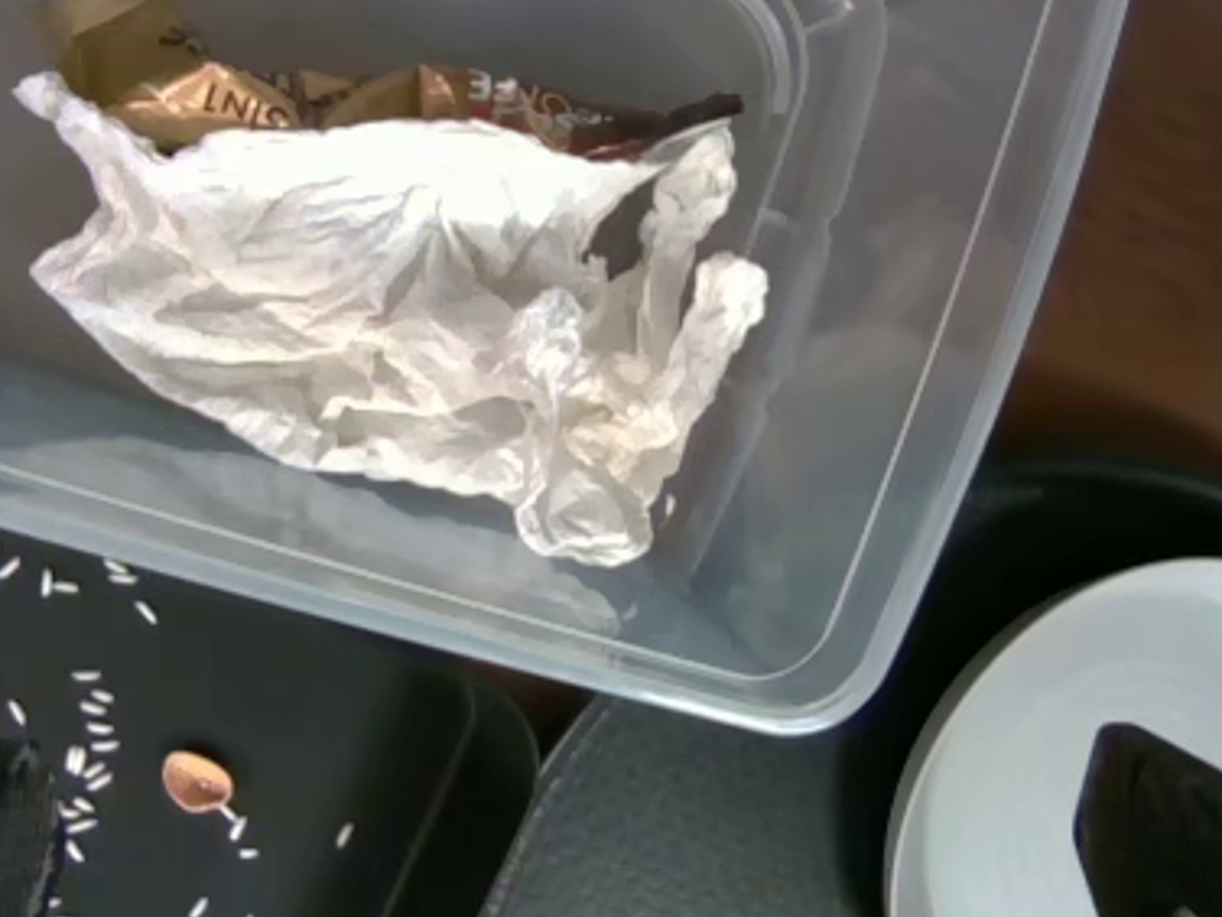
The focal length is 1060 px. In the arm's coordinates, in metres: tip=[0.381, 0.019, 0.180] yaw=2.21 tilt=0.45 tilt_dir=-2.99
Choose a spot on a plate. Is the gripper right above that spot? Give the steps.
Plate: pixel (1200, 651)
Spot straight below the gripper: (422, 507)
Offset right in the image ≈ 0.248 m
Offset up in the image ≈ -0.055 m
Image right, in the arm's axes = (cos(yaw), sin(yaw)) = (cos(2.21), sin(2.21)) = (-0.597, 0.803)
Image up, in the arm's axes = (-sin(yaw), cos(yaw)) = (-0.803, -0.597)
Move = offset right × image right + offset up × image up = 0.248 × (-0.597, 0.803) + (-0.055) × (-0.803, -0.597) = (-0.104, 0.232) m
New position = tip + move = (0.381, 0.019) + (-0.104, 0.232) = (0.277, 0.251) m
Length of the move = √((-0.104)² + 0.232²) = 0.254 m
Lined up (within 0.02 m)? 0.254 ≥ 0.02, so no
